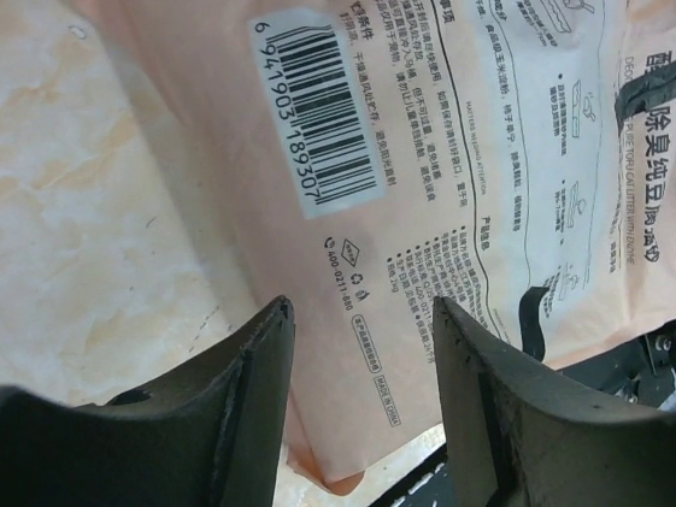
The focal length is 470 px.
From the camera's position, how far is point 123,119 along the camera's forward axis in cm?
20.2

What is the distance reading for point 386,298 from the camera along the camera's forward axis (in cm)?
18.9

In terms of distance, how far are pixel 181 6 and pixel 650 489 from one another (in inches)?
7.01

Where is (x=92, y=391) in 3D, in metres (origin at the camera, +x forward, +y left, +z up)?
(0.215, 0.110, -0.062)

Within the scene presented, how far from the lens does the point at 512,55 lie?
0.559 feet

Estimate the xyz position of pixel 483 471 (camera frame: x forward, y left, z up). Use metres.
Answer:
(0.087, -0.027, -0.041)

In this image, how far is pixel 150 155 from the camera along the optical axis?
8.21 inches

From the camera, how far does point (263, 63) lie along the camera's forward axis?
0.156m

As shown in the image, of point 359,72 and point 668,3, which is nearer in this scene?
point 359,72

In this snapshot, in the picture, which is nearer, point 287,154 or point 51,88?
point 287,154

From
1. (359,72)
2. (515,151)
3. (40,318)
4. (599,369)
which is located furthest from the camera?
(599,369)

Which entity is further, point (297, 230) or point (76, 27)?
point (76, 27)

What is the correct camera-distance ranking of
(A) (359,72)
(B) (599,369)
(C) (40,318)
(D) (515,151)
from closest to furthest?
(A) (359,72)
(D) (515,151)
(C) (40,318)
(B) (599,369)

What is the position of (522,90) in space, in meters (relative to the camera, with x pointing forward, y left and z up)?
(0.176, -0.071, 0.062)

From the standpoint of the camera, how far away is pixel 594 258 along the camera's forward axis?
243mm

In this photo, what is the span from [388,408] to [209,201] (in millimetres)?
125

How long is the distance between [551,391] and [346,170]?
0.358ft

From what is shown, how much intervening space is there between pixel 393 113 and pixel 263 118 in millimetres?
45

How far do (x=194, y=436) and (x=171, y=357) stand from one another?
172mm

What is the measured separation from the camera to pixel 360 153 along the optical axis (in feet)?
0.540

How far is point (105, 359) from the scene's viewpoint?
215 millimetres

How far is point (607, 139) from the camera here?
0.692 ft

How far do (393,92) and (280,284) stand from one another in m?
0.081
